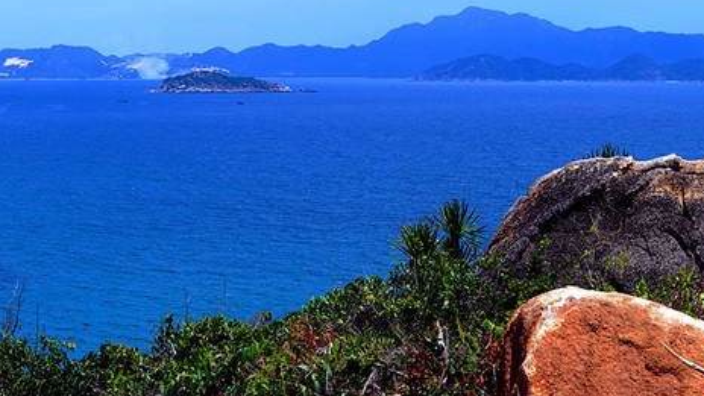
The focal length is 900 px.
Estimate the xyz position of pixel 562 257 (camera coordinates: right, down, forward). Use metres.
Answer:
(3.35, 0.94, 14.55)

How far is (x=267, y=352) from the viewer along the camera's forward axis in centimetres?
897

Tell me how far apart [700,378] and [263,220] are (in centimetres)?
5708

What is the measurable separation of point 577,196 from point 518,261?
63.0 inches

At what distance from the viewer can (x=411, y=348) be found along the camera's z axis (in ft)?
27.0

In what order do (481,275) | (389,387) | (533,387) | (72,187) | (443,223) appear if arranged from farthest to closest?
(72,187) → (443,223) → (481,275) → (389,387) → (533,387)

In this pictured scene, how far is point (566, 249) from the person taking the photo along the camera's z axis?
14797 millimetres

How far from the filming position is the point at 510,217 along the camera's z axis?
16.5 metres

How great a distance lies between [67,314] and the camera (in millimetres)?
39525

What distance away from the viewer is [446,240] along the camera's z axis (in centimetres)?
2071

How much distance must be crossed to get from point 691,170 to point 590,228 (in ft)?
6.30

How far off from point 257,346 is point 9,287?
130 feet

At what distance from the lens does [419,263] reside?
13.8m

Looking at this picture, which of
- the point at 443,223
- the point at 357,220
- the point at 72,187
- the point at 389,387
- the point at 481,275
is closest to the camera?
the point at 389,387

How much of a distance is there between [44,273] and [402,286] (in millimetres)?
38056

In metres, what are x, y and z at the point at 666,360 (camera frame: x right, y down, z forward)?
(2.00, 1.03, 5.84)

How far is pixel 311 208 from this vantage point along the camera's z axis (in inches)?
2600

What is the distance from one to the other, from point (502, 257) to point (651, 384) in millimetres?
7998

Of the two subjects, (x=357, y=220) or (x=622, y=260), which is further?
(x=357, y=220)

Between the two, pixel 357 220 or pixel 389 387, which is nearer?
pixel 389 387

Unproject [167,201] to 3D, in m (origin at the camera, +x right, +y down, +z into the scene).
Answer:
(-14.66, 0.25, 71.36)

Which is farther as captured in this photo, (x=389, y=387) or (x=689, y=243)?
(x=689, y=243)

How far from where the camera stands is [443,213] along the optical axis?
20993 millimetres
